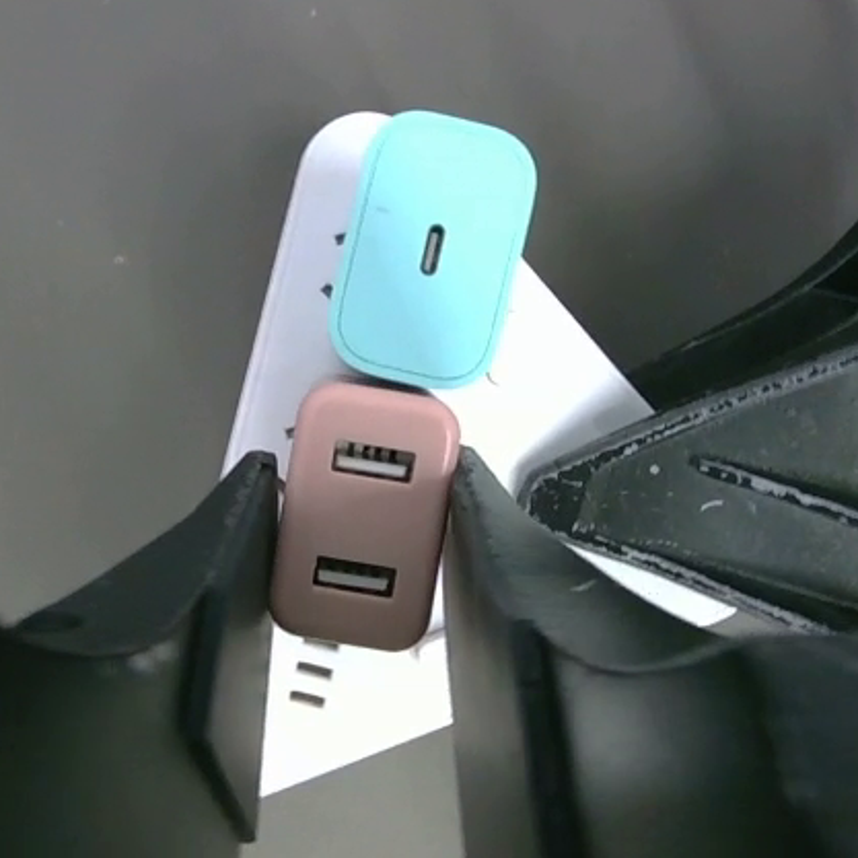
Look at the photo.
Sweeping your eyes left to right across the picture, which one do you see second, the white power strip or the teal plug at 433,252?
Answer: The teal plug.
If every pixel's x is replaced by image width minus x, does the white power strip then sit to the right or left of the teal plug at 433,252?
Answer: Right.
